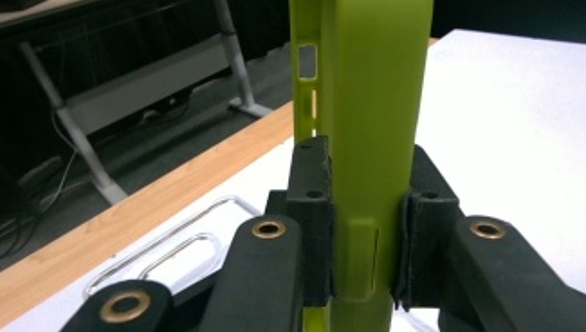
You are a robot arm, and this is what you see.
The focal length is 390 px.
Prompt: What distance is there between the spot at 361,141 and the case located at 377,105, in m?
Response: 0.008 meters.

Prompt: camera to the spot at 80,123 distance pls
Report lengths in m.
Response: 1.548 meters.

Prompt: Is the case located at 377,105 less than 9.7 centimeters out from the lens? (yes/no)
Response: Yes.

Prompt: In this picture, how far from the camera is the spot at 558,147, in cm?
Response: 35.2 centimeters.

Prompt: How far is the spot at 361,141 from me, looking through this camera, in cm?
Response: 7.7 centimeters.

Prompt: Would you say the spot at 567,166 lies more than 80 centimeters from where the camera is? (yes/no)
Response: No.

